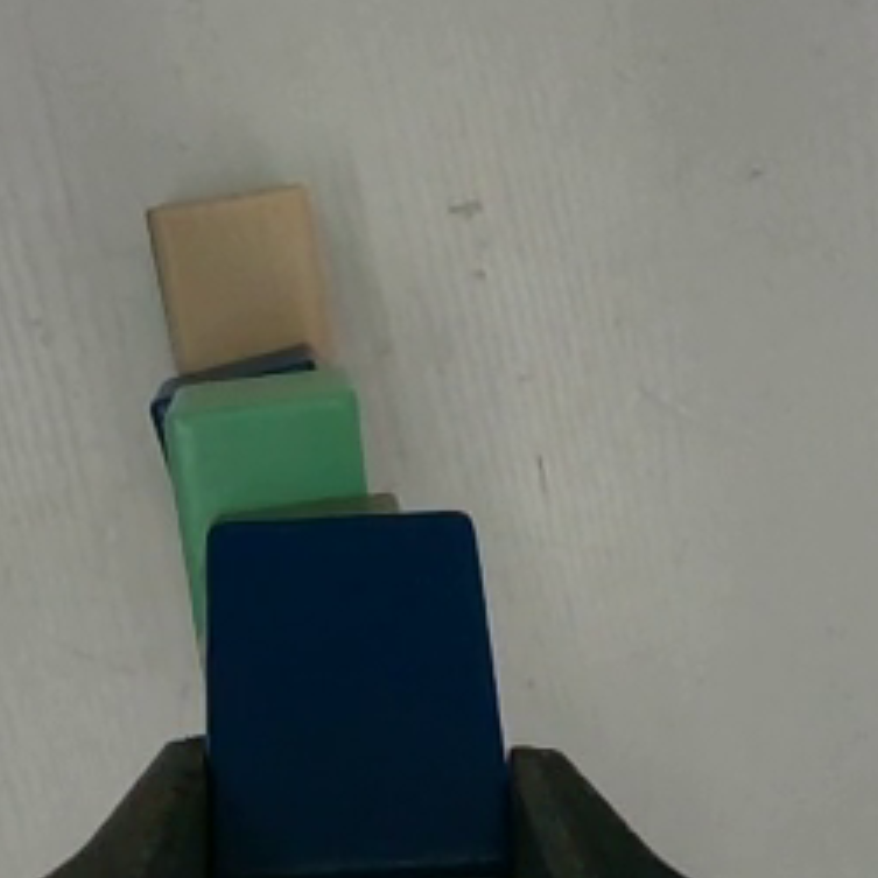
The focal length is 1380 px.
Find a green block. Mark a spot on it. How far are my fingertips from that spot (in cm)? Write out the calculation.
Where the fingertips would meet: pixel (375, 740), depth ≈ 14.9 cm
Green block: pixel (264, 449), depth ≈ 21.0 cm
Forward = object depth − fingertip depth = 21.0 − 14.9 = 6.1 cm
Right of the fingertips ≈ -1.8 cm
Down from the fingertips ≈ -3.7 cm
Distance = √(forward² + right² + down²) = √(6.1² + (-1.8)² + (-3.7)²) = 7.4 cm
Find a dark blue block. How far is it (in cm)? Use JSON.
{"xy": [348, 697], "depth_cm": 14.0}
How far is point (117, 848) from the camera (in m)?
0.110
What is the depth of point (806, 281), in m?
0.307
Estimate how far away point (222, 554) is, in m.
0.147
